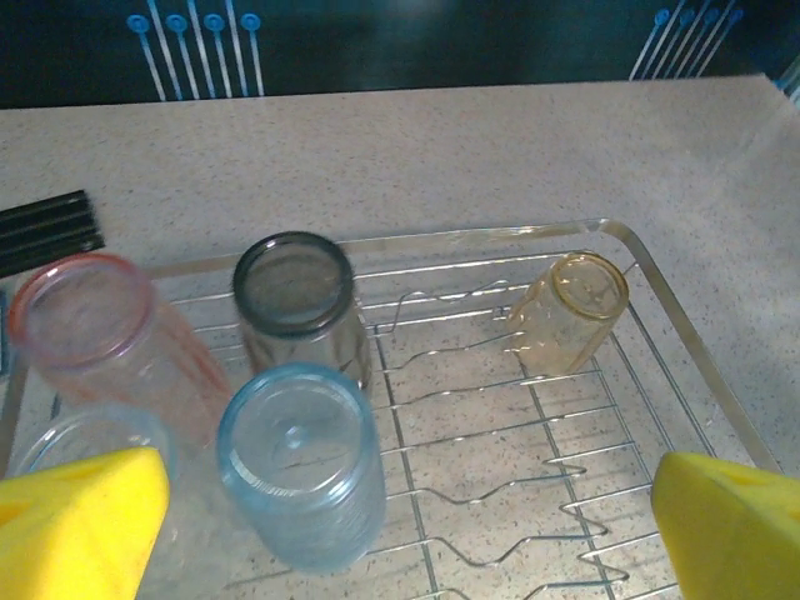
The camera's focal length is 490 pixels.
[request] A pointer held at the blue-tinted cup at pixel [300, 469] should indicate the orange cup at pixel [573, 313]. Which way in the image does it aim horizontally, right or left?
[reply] right
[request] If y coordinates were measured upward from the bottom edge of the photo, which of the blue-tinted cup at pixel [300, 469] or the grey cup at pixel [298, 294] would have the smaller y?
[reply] the blue-tinted cup
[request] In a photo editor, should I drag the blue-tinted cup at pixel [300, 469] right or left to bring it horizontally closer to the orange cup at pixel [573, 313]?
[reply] right
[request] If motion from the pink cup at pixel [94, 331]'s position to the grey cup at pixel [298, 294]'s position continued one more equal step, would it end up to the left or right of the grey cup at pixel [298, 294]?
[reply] right
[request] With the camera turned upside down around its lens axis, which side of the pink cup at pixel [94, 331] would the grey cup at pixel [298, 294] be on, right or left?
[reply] left
